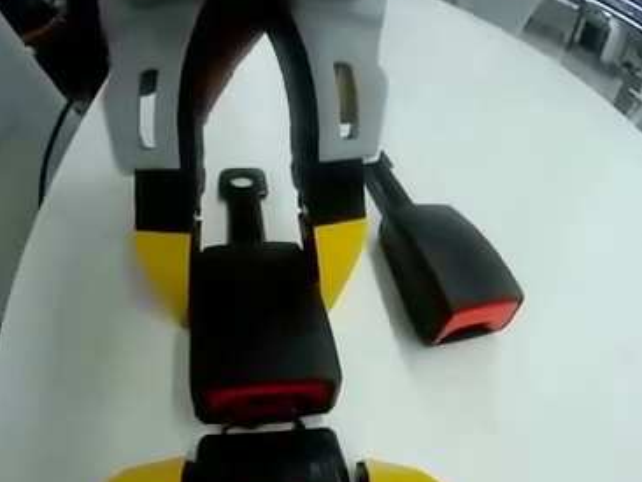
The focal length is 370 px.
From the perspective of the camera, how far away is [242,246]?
15.5cm

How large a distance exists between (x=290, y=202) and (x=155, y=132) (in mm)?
120

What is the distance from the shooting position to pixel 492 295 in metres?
0.155

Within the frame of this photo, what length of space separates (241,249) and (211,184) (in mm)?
87

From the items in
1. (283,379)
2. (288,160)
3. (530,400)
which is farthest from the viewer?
(288,160)

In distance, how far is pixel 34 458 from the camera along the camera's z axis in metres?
0.094

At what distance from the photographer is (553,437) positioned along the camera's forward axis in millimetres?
146

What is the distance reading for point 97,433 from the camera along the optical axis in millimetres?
110

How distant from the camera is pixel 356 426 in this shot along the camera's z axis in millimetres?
136

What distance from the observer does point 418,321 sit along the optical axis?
168mm

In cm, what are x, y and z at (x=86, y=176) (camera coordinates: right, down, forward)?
(-15.8, -5.2, 21.9)

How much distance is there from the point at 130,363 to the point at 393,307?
5.02 inches

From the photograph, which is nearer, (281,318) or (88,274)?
(281,318)

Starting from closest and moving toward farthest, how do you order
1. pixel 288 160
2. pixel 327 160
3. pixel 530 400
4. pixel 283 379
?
pixel 283 379, pixel 327 160, pixel 530 400, pixel 288 160

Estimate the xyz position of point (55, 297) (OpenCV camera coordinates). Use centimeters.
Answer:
(-13.1, 2.3, 14.9)

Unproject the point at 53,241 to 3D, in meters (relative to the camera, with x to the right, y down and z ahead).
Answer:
(-0.152, -0.006, 0.174)

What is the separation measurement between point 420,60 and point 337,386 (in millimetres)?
461

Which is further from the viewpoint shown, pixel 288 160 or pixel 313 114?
pixel 288 160

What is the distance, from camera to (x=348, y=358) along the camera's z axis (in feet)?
0.519

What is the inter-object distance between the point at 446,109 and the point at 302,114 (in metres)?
0.281

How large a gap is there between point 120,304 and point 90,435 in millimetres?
65

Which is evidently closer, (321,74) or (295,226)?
(321,74)

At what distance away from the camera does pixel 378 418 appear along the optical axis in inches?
5.53
